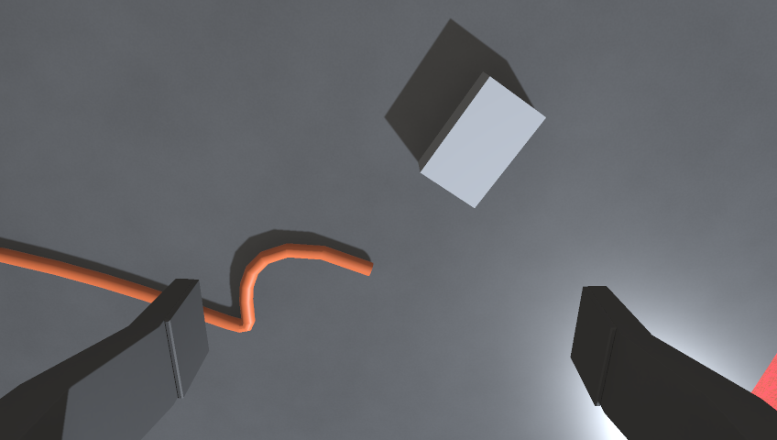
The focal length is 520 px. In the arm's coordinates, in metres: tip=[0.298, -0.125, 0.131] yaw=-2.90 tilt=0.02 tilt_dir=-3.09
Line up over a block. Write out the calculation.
Block: at (479, 140)
Where the gripper would land: (388, 215)
Gap right in the picture ~ 0.033 m
Gap up in the picture ~ 0.036 m
Picture right, in the arm's axes = (cos(yaw), sin(yaw)) = (cos(-2.90), sin(-2.90)) = (-0.971, -0.239)
Picture up, in the arm's axes = (-sin(yaw), cos(yaw)) = (0.239, -0.971)
Move = gap right * picture right + gap up * picture up = 0.033 * (-0.971, -0.239) + 0.036 * (0.239, -0.971) = (-0.023, -0.043) m
Target = tip + move = (0.298, -0.125) + (-0.023, -0.043) = (0.275, -0.168) m
Length of the move = sqrt((-0.023)**2 + (-0.043)**2) = 0.049 m
Already lined up (within 0.02 m)? 0.049 >= 0.02, so no
